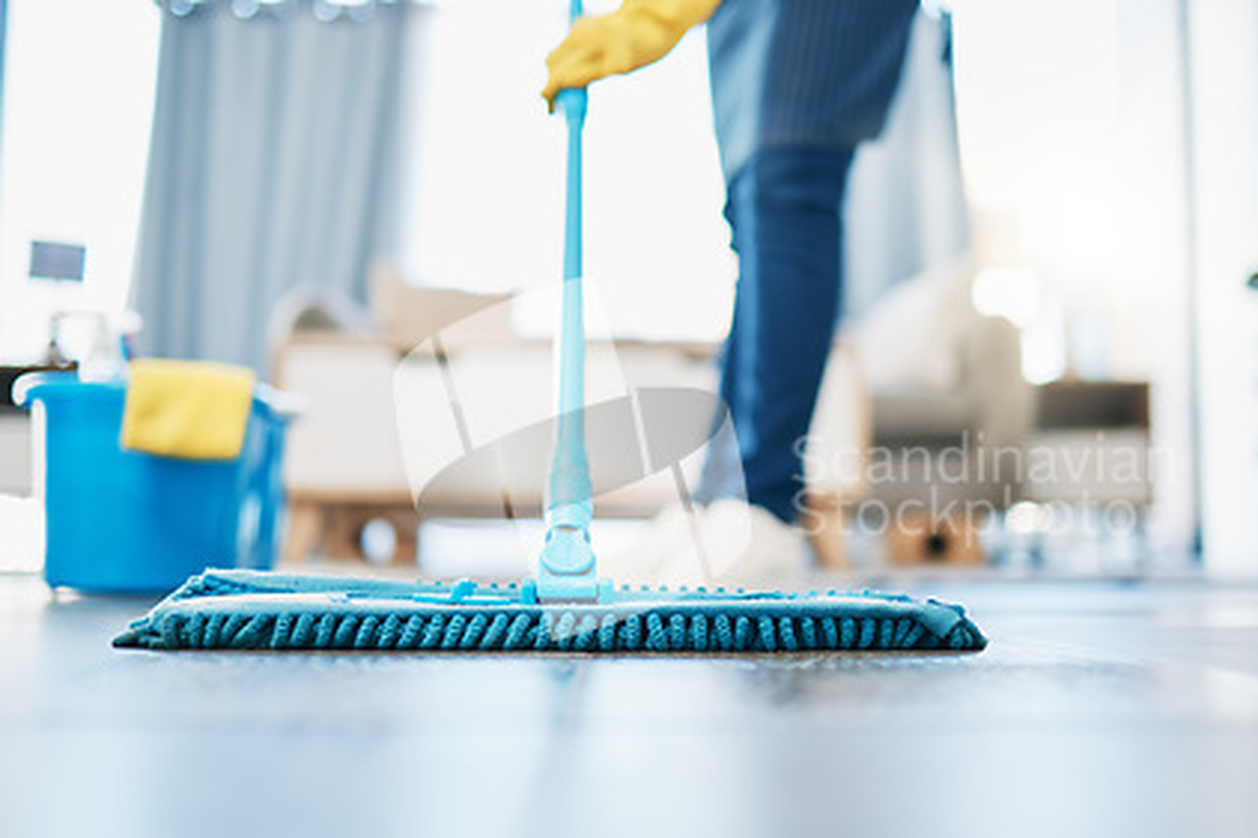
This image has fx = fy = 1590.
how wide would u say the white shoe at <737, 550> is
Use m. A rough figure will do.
0.1
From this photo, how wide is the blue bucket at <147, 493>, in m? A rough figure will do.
0.3
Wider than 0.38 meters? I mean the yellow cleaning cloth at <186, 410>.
no
